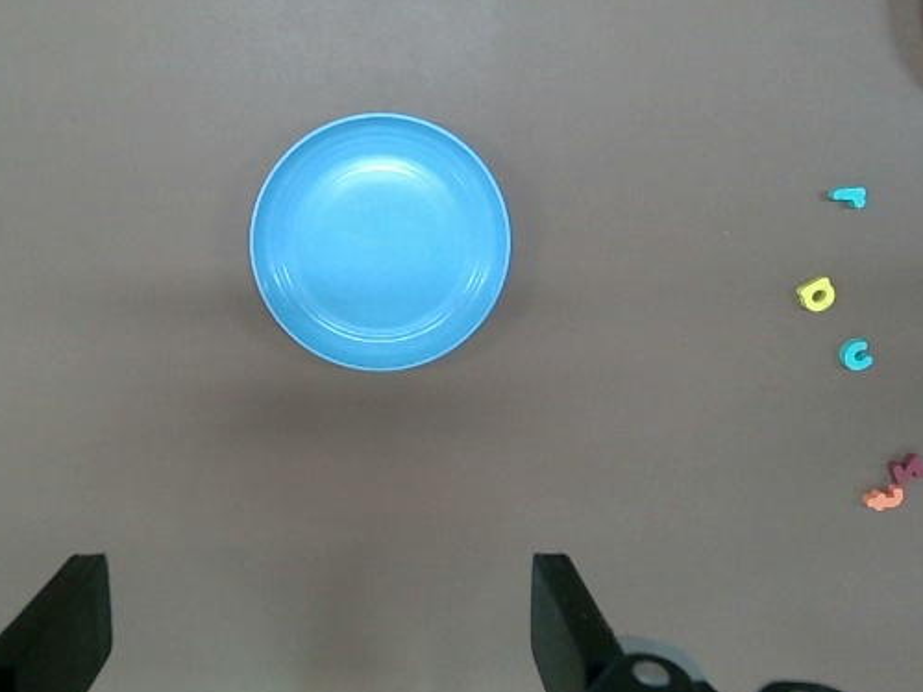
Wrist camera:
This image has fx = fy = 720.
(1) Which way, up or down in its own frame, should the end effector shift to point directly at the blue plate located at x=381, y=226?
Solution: For pointing at the blue plate located at x=381, y=226, the required vertical shift in the tool frame is up.
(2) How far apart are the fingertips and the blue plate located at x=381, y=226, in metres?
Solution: Distance from the claw tips to the blue plate is estimated at 0.412m.
